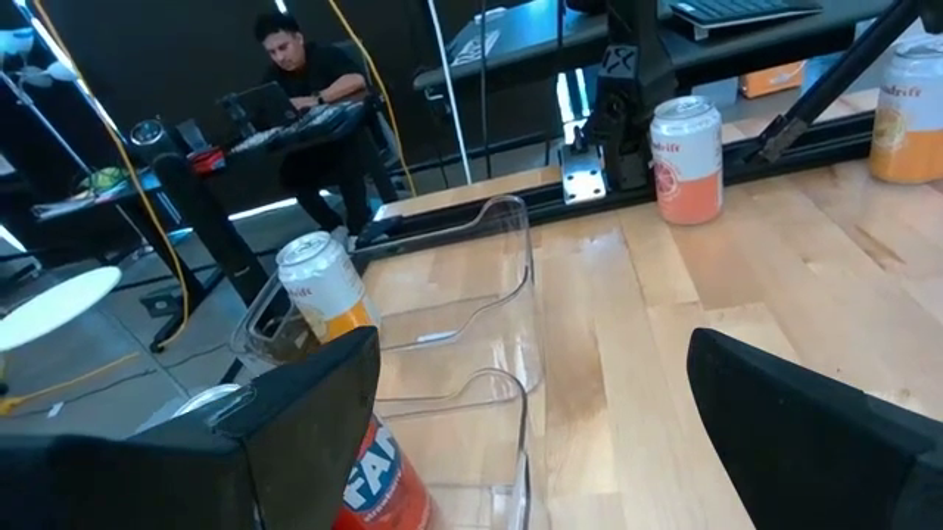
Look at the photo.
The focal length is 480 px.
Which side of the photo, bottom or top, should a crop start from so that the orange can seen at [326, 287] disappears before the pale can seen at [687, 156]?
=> bottom
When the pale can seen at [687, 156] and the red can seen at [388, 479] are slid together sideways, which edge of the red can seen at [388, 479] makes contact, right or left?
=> right
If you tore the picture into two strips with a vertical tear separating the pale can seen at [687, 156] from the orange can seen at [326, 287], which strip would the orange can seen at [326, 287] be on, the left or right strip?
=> left
